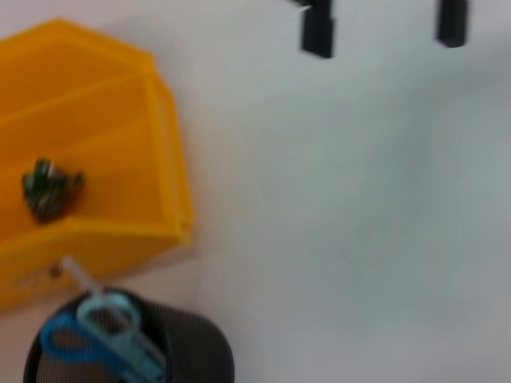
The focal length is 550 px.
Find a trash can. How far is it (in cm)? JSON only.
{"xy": [136, 184], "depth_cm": 43.0}
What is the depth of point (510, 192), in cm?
36.5
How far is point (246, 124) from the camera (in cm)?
42.9
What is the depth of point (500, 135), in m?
0.380
